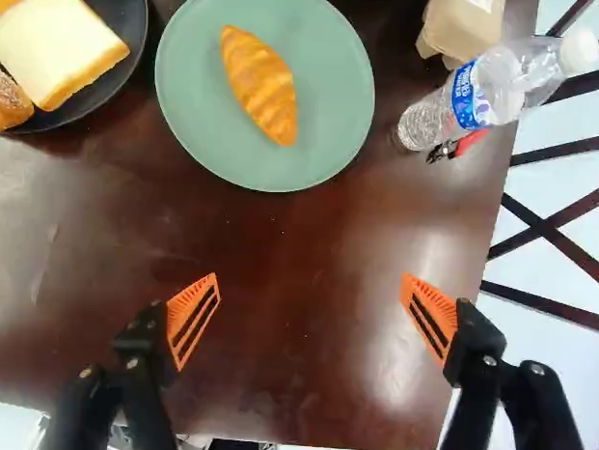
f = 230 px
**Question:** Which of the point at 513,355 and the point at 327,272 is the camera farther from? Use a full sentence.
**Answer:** Between the point at 327,272 and the point at 513,355, the one that lies farther from the camera is the point at 513,355.

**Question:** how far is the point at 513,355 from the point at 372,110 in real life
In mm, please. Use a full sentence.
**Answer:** The segment joining the point at 372,110 and the point at 513,355 has a length of 1574 mm.

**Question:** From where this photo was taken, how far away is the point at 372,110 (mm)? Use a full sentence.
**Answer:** In this image, the depth of the point at 372,110 is roughly 298 mm.

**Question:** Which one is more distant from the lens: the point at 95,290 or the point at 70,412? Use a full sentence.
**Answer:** Between the point at 95,290 and the point at 70,412, the object deeper in the scene is the point at 95,290.

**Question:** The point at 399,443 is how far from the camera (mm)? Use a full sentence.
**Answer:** Looking through the camera, the point at 399,443 is about 315 mm away.

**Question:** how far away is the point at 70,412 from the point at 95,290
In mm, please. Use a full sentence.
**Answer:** The segment joining the point at 95,290 and the point at 70,412 has a length of 226 mm.

